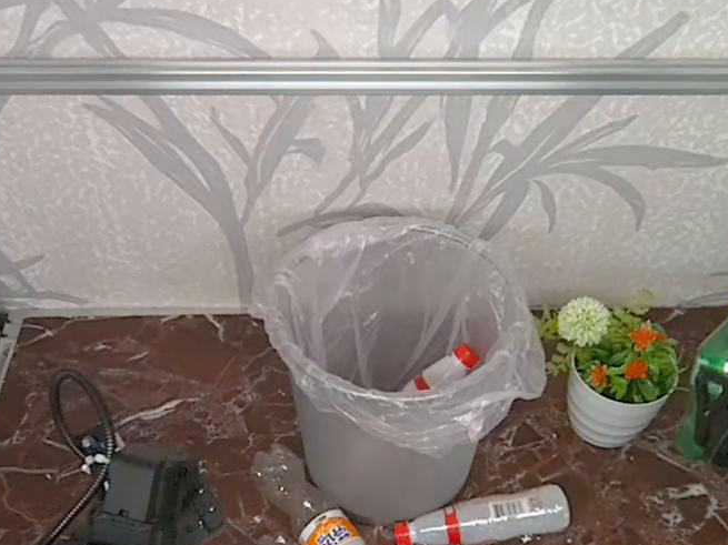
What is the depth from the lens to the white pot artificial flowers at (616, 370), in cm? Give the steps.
Edge pixels: (591, 296), (641, 444)
Real span: about 20.5 cm
Span in the image = sqrt((641 - 591)^2 + (444 - 296)^2) = 156 px
Focal length: about 820 px
Depth = focal length * real span / span in the image = 820 * 20.5 / 156 = 107.8 cm
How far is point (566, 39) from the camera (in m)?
0.954
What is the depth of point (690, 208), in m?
1.143
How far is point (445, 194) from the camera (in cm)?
112.3
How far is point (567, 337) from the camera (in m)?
1.025
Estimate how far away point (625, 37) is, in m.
0.953
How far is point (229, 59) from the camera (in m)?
0.962
